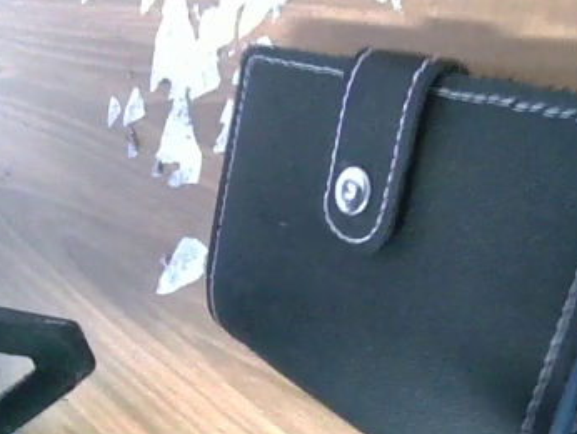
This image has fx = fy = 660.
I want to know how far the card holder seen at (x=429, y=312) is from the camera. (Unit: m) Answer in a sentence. It's 0.119 m away.
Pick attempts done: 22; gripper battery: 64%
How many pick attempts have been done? 22 pick attempts have been done.
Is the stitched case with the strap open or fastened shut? The case is fastened shut by its strap.
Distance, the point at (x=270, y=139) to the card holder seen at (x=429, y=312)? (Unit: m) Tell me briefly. Straight line: 0.062 m.
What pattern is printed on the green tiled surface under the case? It's a wood-grain surface, not green tiles.
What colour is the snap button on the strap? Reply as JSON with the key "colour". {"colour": "silver"}
